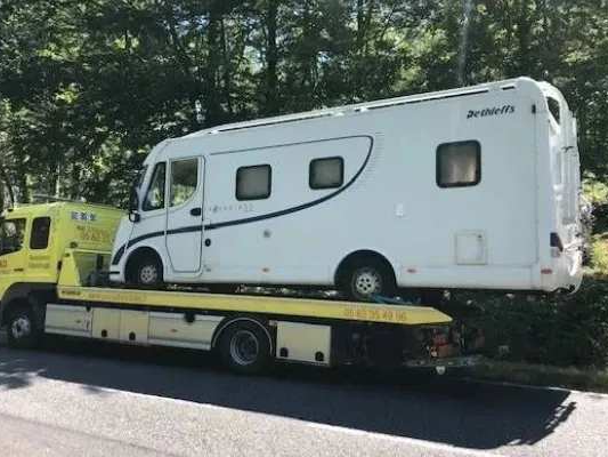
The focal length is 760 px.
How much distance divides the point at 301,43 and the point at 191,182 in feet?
27.3

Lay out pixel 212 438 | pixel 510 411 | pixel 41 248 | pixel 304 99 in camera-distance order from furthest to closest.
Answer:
pixel 304 99 > pixel 41 248 > pixel 510 411 > pixel 212 438

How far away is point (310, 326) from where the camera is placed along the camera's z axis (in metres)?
9.66

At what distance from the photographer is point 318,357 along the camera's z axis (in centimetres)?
952

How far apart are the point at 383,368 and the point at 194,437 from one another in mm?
4522

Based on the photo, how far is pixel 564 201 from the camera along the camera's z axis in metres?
8.98

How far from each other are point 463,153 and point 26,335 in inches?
319

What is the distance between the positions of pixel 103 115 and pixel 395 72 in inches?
319

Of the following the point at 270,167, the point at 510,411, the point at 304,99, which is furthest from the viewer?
the point at 304,99

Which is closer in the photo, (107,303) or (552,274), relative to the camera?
(552,274)

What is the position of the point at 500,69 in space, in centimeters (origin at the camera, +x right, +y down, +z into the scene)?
(437, -355, 1706)

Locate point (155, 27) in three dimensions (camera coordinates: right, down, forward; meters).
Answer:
(-4.00, -5.41, 20.34)

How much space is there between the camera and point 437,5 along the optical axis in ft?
61.1

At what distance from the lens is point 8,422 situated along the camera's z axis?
23.6ft

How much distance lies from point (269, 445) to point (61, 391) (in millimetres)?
3427

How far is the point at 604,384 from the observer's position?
387 inches

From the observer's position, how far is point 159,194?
1171 centimetres

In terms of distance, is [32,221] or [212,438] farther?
[32,221]

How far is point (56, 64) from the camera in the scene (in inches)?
810

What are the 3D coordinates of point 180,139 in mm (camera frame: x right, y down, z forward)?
(-1892, -1358, 11581)

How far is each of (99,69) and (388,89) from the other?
7.84 metres

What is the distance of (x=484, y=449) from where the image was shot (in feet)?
20.9

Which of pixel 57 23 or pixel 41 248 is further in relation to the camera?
pixel 57 23
